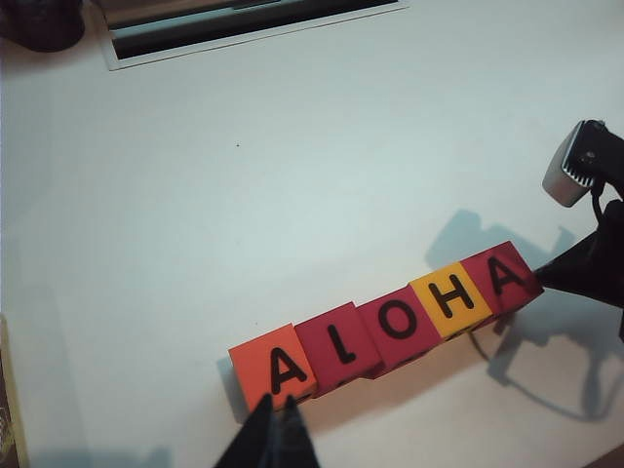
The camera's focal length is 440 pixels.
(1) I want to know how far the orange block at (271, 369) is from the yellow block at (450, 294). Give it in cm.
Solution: 15.7 cm
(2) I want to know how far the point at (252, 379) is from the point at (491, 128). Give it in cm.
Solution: 40.3 cm
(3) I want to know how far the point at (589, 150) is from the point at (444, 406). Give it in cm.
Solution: 22.7 cm
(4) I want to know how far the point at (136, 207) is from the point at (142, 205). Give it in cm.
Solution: 0.7 cm
